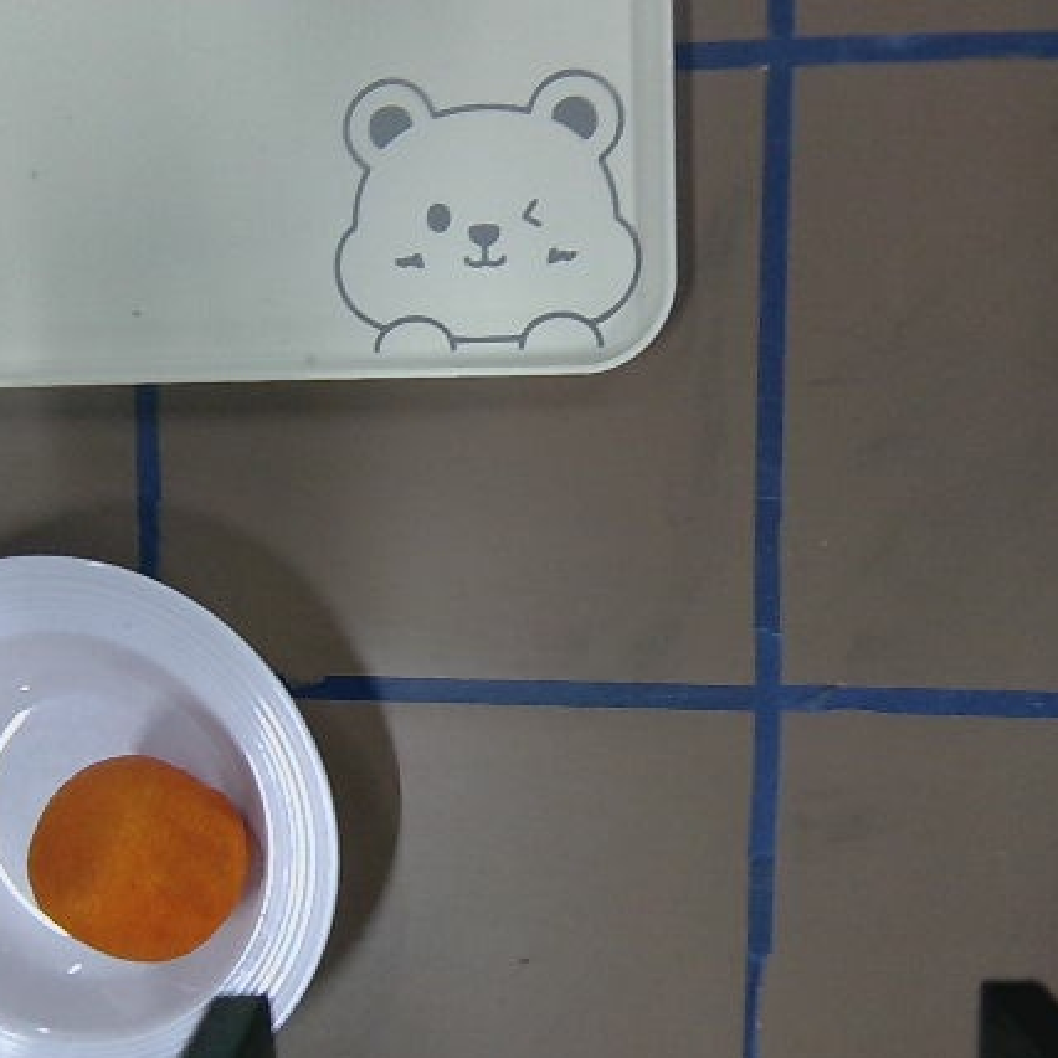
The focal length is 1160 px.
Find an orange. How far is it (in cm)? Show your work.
Position in the image: (140, 845)
Endpoints: (46, 812), (235, 907)
Span in pixels = sqrt((235 - 46)^2 + (907 - 812)^2) = 212 px
Physical span ≈ 7.9 cm
Distance from the camera = focal length * physical span / span in pixels = 1160 * 7.9 / 212 = 43.2 cm
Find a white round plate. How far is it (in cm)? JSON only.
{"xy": [13, 671], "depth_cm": 45.7}
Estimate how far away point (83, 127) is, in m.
0.45
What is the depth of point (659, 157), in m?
0.42
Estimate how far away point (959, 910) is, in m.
0.45
